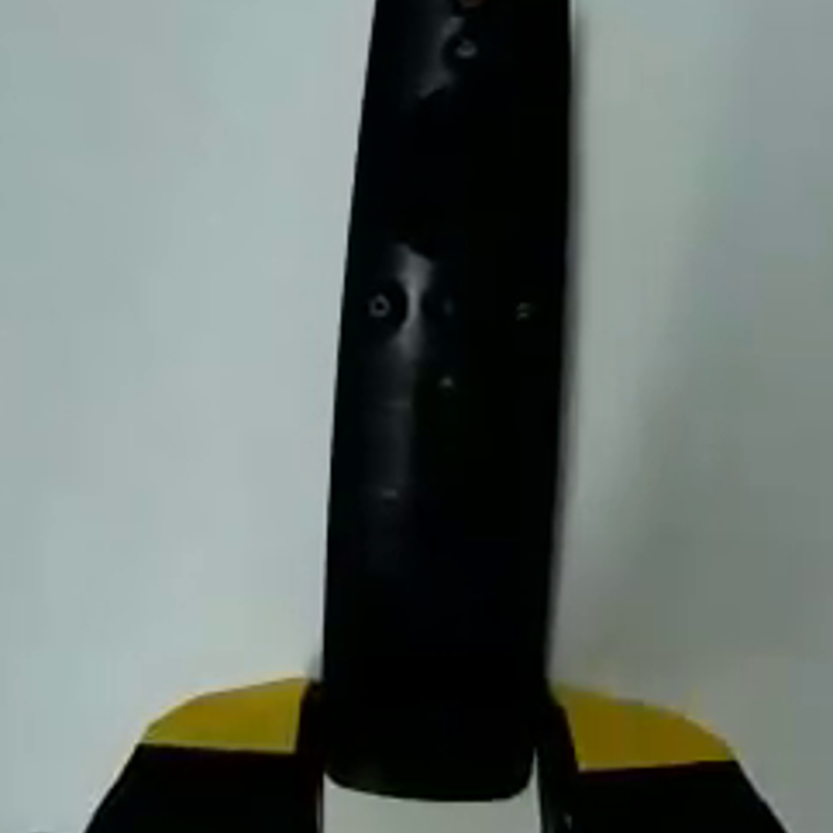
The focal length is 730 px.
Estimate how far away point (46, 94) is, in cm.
14.3
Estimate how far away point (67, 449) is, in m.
0.131
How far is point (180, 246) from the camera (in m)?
0.135
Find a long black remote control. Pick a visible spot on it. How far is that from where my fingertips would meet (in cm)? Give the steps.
Where the fingertips would meet: at (433, 606), depth ≈ 12.4 cm
Long black remote control: at (459, 215), depth ≈ 11.4 cm
Ahead = object depth − fingertip depth = 11.4 − 12.4 = -1.0 cm
Right of the fingertips ≈ 0.4 cm
Down from the fingertips ≈ -6.8 cm
Distance = √(ahead² + right² + down²) = √((-1.0)² + 0.4² + (-6.8)²) = 6.9 cm
